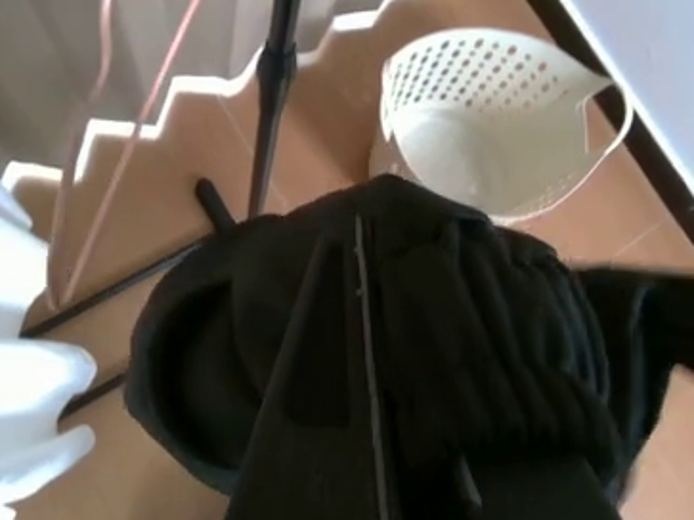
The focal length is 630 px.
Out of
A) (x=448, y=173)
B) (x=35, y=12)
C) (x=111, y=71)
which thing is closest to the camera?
(x=35, y=12)

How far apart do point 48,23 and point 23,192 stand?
47.3cm

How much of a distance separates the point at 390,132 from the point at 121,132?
0.609 m

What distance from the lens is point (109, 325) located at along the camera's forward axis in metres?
1.241

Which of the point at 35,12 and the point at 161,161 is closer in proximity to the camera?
the point at 35,12

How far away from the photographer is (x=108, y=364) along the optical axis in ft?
3.999

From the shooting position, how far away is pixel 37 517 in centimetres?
113.2

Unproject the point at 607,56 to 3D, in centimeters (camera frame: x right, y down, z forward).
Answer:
(62.9, -49.4, 151.8)

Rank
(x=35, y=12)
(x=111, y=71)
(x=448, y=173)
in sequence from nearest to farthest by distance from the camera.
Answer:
(x=35, y=12)
(x=111, y=71)
(x=448, y=173)

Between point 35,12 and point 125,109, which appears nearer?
point 35,12

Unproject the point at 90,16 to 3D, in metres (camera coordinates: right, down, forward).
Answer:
(-0.387, -0.369, 0.936)

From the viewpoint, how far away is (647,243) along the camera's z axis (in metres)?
1.541

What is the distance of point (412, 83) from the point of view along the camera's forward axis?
1301 mm

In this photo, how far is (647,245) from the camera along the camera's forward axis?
153.9 cm

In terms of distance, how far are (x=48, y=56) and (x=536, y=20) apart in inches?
47.73

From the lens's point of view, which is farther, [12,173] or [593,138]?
[593,138]

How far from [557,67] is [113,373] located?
1.063 m

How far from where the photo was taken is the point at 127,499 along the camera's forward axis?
46.10 inches

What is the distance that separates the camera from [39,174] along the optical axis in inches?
50.29

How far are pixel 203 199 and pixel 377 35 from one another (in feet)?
2.009

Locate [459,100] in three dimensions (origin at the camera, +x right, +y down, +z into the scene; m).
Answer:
(0.256, -0.363, 1.426)

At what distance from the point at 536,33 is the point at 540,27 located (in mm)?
24

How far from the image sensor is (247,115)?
4.621 ft
